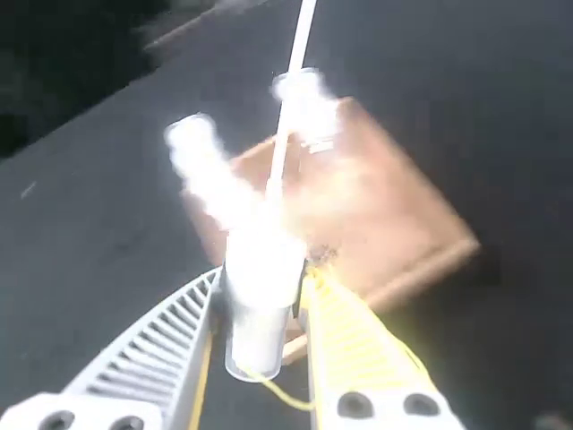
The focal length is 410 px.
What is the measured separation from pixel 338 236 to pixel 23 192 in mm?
360

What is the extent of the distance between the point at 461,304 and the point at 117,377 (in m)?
0.282

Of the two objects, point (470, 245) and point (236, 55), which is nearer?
point (470, 245)

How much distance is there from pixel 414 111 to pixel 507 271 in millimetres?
163

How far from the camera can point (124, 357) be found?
0.087m

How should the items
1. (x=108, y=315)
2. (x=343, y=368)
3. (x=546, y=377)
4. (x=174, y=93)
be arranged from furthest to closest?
(x=174, y=93), (x=108, y=315), (x=546, y=377), (x=343, y=368)

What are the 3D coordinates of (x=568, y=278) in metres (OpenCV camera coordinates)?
(0.211, 0.050, 0.293)

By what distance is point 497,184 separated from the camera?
33.4 cm

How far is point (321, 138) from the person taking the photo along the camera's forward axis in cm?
38.8

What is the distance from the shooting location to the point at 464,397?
0.280m

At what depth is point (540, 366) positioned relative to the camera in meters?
0.276

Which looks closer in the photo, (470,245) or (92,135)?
(470,245)

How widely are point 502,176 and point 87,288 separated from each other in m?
0.383

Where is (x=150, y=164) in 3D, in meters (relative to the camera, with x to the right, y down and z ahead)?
(-0.133, -0.048, 0.432)

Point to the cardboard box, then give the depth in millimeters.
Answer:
(403, 224), 338 millimeters

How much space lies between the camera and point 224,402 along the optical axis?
0.315m

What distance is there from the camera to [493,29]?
400 millimetres

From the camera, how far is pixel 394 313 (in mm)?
313
